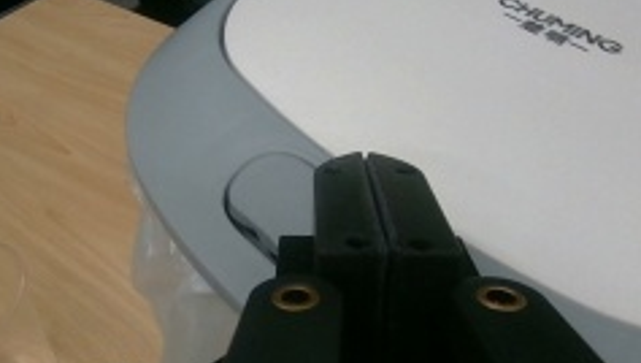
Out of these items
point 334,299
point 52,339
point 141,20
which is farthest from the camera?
point 141,20

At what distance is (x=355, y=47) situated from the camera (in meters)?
0.16

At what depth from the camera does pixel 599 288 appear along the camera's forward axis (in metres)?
0.09

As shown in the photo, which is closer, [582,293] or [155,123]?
[582,293]

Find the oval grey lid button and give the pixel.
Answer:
[266, 193]

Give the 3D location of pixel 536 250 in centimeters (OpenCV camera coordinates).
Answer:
(3.5, 1.1, 9.6)

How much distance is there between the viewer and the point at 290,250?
0.296 feet

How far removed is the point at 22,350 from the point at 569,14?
300 mm

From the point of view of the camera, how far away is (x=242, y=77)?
0.499ft

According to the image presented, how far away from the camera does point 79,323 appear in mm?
379

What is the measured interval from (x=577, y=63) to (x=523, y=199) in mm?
71

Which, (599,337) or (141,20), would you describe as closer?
(599,337)

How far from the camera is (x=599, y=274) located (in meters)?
0.09

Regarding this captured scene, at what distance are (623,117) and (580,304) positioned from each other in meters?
0.07

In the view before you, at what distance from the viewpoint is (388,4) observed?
0.18 metres

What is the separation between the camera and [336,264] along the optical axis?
0.08m

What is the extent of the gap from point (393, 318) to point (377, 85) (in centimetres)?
8.1

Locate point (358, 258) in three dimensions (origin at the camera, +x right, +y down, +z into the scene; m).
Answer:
(0.005, 0.010, 0.077)
